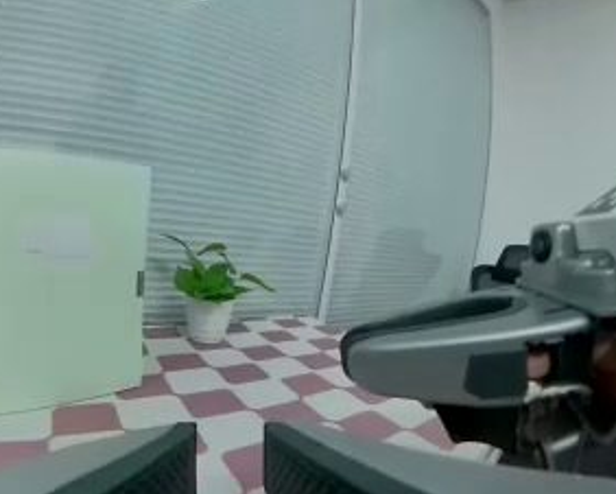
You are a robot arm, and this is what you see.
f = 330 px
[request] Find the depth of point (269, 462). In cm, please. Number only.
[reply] 10.0
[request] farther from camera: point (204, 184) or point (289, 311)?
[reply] point (289, 311)
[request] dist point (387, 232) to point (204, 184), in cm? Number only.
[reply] 70.5
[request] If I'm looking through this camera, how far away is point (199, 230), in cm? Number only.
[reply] 75.1
